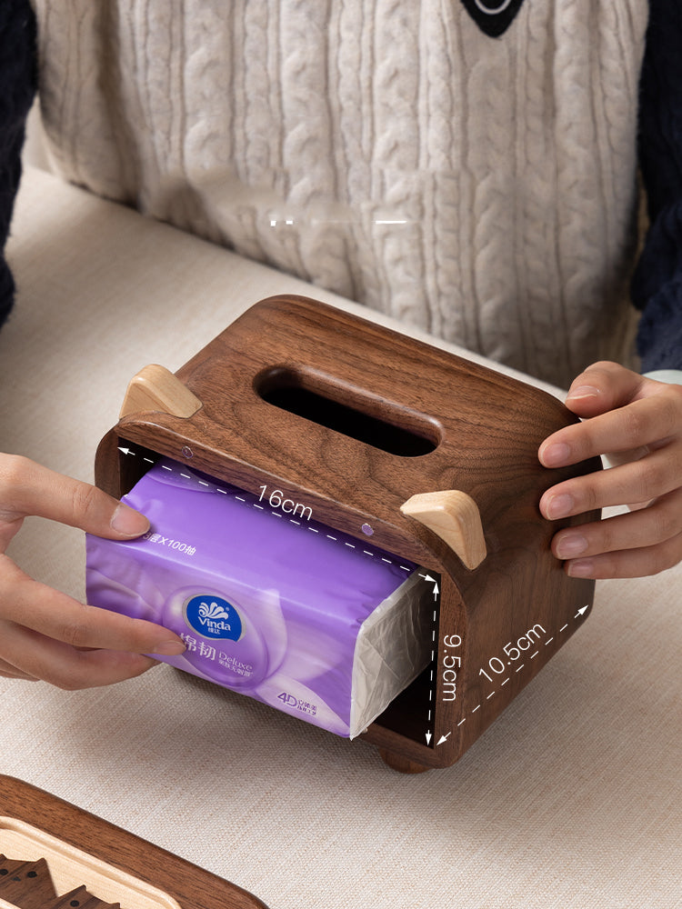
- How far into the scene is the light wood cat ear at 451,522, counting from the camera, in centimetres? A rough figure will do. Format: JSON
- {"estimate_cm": 68}
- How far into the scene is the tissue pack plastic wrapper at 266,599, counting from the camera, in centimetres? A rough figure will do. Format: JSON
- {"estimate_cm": 69}
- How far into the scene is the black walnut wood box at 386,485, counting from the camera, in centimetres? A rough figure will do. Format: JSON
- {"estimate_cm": 70}
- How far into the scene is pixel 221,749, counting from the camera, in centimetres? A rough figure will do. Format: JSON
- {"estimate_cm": 77}
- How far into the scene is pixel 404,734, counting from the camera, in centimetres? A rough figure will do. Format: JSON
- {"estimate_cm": 75}
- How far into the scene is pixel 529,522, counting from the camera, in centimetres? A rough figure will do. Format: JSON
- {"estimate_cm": 73}
